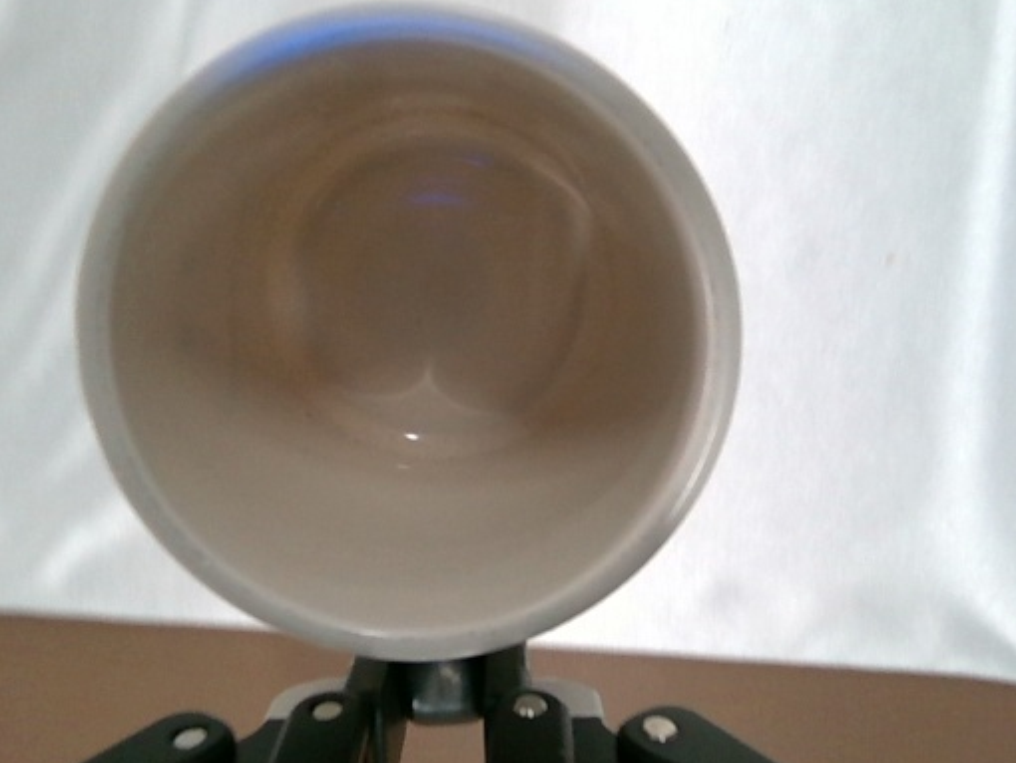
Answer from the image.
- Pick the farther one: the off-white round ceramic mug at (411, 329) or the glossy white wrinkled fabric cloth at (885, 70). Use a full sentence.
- Ranking the off-white round ceramic mug at (411, 329) and the glossy white wrinkled fabric cloth at (885, 70) by depth, the farther comes out as the glossy white wrinkled fabric cloth.
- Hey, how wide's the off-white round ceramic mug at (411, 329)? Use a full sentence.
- The off-white round ceramic mug at (411, 329) measures 4.2 in across.
